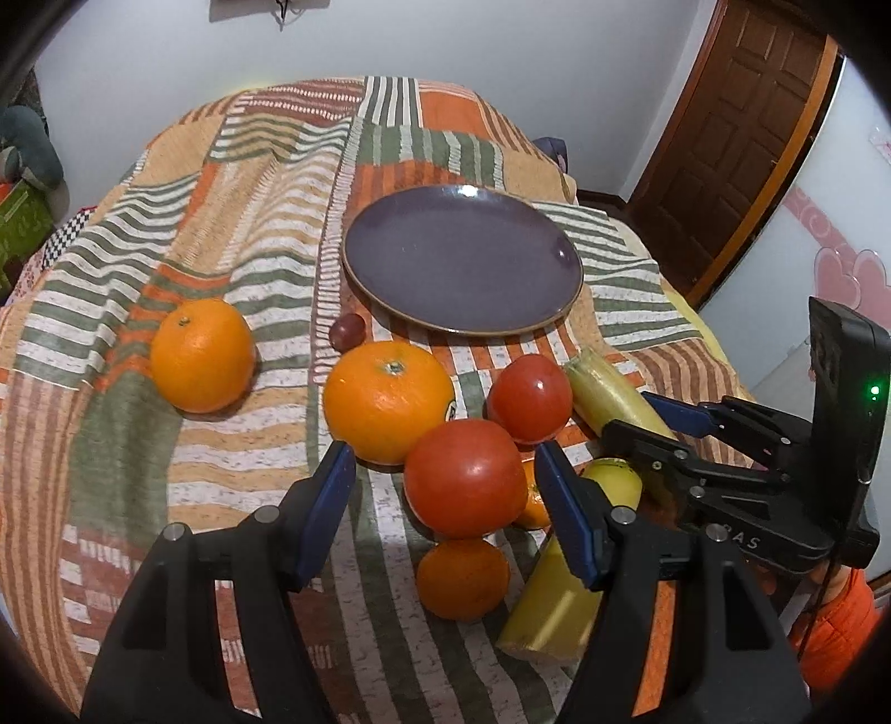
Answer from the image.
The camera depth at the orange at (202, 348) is 14.3 centimetres.
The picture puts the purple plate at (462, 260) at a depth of 26.7 centimetres.
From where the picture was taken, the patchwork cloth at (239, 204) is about 27.5 centimetres away.
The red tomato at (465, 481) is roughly 4.5 centimetres across.
